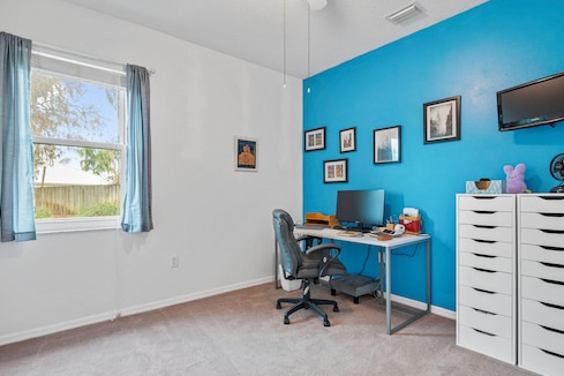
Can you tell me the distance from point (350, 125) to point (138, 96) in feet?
7.77

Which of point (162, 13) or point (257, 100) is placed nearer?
point (162, 13)

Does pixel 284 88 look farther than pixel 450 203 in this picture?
Yes

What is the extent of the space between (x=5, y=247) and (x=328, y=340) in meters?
2.60

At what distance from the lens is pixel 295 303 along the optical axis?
118 inches

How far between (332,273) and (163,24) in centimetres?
287

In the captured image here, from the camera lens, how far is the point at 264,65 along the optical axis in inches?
154

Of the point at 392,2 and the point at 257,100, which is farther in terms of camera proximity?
the point at 257,100

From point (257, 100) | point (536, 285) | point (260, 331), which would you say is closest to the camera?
point (536, 285)

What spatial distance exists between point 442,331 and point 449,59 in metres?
2.44

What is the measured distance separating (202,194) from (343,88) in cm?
217

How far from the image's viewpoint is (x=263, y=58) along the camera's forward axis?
12.1 feet

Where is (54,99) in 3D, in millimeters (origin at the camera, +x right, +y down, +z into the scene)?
(-1955, -757, 2584)

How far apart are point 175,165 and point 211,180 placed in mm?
448

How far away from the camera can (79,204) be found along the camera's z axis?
2700 millimetres

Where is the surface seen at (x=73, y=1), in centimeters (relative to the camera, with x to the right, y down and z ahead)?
(-179, -159, 259)

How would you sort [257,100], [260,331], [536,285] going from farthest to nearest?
[257,100] > [260,331] > [536,285]

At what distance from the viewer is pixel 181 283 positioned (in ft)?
10.5

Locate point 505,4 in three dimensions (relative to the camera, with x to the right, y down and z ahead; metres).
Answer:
(1.82, -1.50, 2.51)

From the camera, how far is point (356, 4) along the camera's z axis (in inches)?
103

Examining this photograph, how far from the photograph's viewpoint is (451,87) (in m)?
2.85

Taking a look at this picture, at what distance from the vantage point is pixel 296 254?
2.66m

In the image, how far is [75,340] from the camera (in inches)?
92.2
